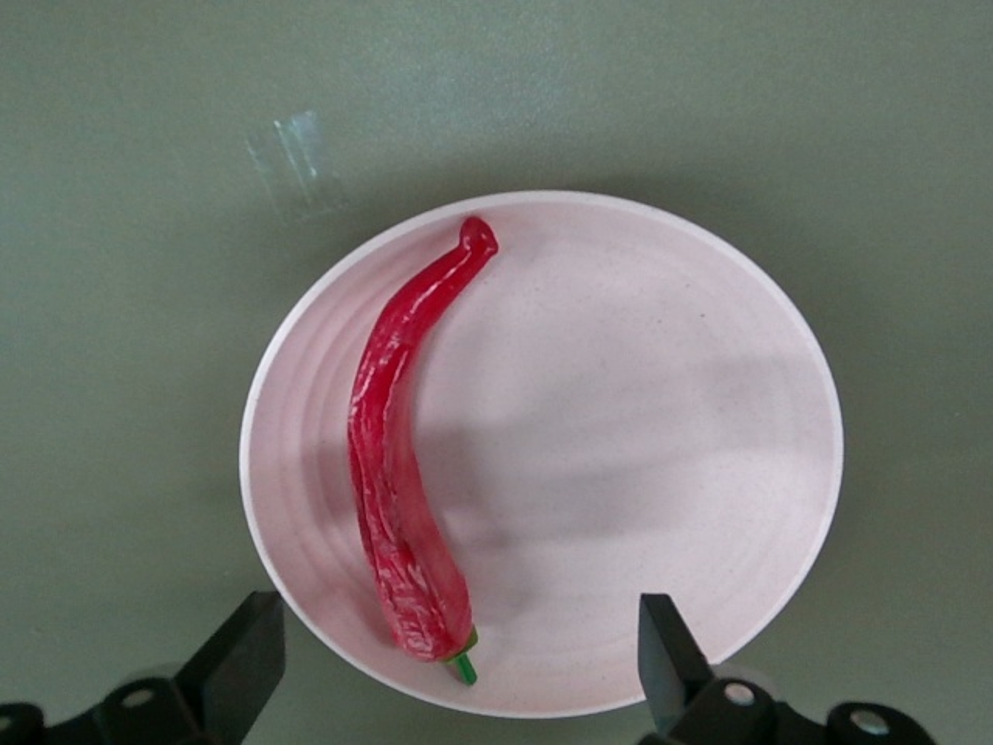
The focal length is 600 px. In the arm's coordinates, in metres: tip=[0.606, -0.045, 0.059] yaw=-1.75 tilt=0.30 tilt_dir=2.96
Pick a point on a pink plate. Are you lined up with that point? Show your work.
Pink plate: pixel (629, 418)
Spot straight below the gripper: (472, 486)
Offset right in the image ≈ 0.055 m
Offset up in the image ≈ 0.025 m
Image right, in the arm's axes = (cos(yaw), sin(yaw)) = (cos(-1.75), sin(-1.75)) = (-0.178, -0.984)
Image up, in the arm's axes = (-sin(yaw), cos(yaw)) = (0.984, -0.178)
Move = offset right * image right + offset up * image up = 0.055 * (-0.178, -0.984) + 0.025 * (0.984, -0.178) = (0.015, -0.059) m
Goal = tip + move = (0.606, -0.045) + (0.015, -0.059) = (0.621, -0.104) m
Length of the move = sqrt(0.015^2 + (-0.059)^2) = 0.061 m
Lined up (within 0.02 m)? 0.061 >= 0.02, so no
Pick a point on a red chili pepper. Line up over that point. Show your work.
Red chili pepper: pixel (422, 589)
Spot straight below the gripper: (472, 486)
Offset right in the image ≈ -0.017 m
Offset up in the image ≈ -0.023 m
Image right, in the arm's axes = (cos(yaw), sin(yaw)) = (cos(-1.75), sin(-1.75)) = (-0.178, -0.984)
Image up, in the arm's axes = (-sin(yaw), cos(yaw)) = (0.984, -0.178)
Move = offset right * image right + offset up * image up = -0.017 * (-0.178, -0.984) + (-0.023) * (0.984, -0.178) = (-0.020, 0.021) m
Goal = tip + move = (0.606, -0.045) + (-0.020, 0.021) = (0.586, -0.024) m
Length of the move = sqrt((-0.020)^2 + 0.021^2) = 0.029 m
Lined up before the move (within 0.02 m)? 0.029 >= 0.02, so no
